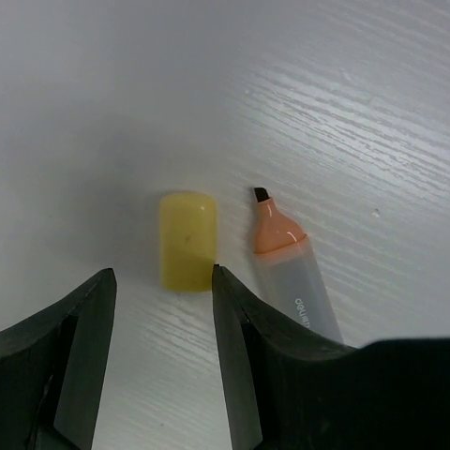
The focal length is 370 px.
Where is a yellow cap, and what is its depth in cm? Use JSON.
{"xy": [187, 240], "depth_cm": 15.2}
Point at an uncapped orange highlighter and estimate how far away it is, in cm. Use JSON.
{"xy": [293, 277], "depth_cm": 15.9}
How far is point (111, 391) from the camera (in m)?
0.186
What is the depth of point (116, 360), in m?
0.182
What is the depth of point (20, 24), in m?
0.153
